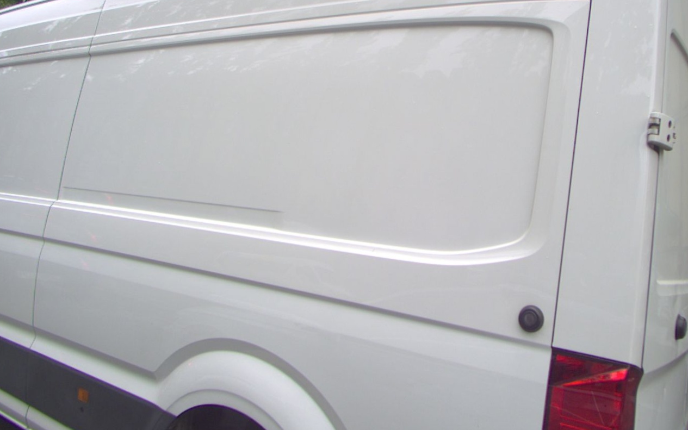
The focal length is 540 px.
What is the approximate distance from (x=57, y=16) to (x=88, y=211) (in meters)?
1.22

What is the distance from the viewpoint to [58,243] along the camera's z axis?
8.70 ft

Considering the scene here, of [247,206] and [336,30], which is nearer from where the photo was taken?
[336,30]

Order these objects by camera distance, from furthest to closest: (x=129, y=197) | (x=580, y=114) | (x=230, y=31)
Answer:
(x=129, y=197) > (x=230, y=31) > (x=580, y=114)

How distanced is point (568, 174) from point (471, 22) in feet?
1.45

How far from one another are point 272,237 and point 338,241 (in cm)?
27

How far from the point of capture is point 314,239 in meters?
1.79

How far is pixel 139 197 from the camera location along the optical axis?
2384mm

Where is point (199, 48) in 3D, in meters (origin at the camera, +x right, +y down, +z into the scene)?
(-0.57, -0.65, 2.30)

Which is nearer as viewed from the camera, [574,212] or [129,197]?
[574,212]

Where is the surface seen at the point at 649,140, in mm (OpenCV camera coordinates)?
(738, -175, 1218)

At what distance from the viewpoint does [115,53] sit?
8.84 ft

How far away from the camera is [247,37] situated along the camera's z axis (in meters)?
2.14

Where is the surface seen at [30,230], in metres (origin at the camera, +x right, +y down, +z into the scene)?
(-1.50, 0.08, 2.83)

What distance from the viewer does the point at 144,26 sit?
259cm

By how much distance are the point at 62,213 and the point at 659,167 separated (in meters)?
2.52

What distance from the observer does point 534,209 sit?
1.16 meters

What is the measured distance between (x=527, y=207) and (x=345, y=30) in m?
0.83

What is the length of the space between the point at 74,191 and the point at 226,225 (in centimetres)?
108

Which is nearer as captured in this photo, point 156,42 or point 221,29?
point 221,29

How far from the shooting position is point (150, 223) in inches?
88.9

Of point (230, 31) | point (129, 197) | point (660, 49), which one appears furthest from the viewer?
point (129, 197)

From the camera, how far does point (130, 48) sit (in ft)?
8.61
